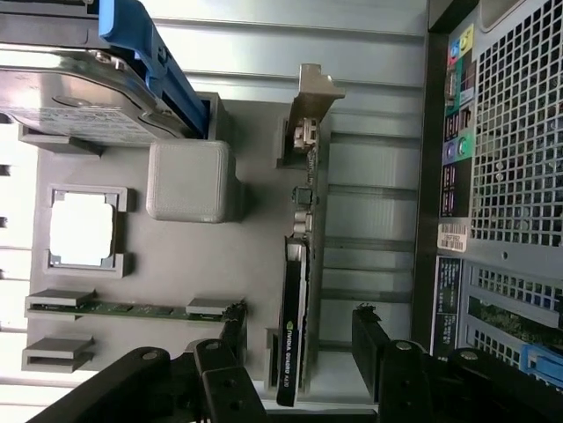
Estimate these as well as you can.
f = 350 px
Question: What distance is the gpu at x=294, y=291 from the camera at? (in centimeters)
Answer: I'd say 18.4 centimeters.

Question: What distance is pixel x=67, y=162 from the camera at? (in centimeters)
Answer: I'd say 25.8 centimeters.

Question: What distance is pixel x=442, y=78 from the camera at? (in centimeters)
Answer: I'd say 24.8 centimeters.

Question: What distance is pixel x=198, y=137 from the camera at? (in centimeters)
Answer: I'd say 22.4 centimeters.

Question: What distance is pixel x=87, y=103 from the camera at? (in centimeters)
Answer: I'd say 15.2 centimeters.

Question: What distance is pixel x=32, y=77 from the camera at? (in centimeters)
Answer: I'd say 12.4 centimeters.

